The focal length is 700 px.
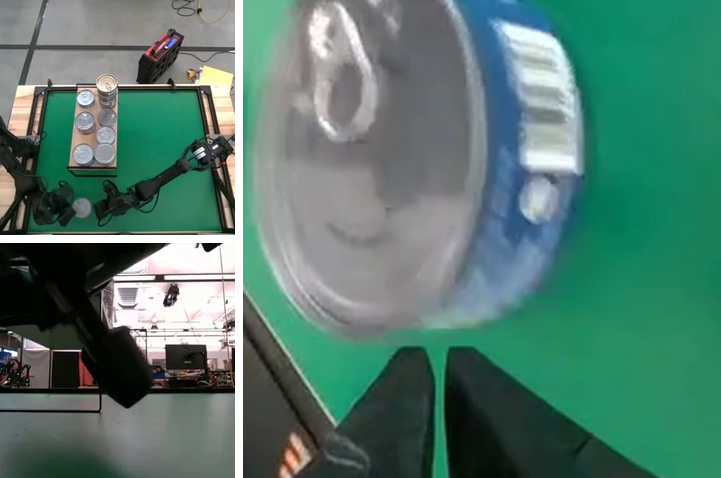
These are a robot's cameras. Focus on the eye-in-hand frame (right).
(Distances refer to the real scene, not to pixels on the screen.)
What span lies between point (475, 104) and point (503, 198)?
0.018m

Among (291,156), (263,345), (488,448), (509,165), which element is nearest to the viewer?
(488,448)

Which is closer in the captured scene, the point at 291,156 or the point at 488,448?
the point at 488,448

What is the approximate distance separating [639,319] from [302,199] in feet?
0.260

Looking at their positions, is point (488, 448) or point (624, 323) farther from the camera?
point (624, 323)

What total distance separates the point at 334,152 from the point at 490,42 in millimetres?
43

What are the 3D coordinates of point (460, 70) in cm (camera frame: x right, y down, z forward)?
(-0.4, -3.1, 13.2)

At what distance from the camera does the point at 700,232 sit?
0.138m

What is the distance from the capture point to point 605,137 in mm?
153

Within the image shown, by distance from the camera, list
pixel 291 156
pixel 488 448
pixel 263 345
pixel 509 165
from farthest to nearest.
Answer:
pixel 263 345 > pixel 291 156 > pixel 509 165 > pixel 488 448

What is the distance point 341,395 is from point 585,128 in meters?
0.120

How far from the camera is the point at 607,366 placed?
0.154 metres

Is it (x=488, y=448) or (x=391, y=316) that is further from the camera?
(x=391, y=316)

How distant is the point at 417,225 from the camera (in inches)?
5.47

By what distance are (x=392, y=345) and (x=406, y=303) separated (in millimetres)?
66

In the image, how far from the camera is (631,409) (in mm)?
150

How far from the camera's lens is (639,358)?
0.486 feet

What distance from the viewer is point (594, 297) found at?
0.156 meters

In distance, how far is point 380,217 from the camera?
0.146 metres

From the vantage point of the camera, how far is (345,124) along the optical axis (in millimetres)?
151

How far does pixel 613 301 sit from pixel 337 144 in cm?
6.8

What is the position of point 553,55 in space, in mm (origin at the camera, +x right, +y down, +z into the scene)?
(14, -38, 152)

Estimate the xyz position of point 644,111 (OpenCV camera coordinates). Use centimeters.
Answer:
(3.1, -2.5, 14.6)
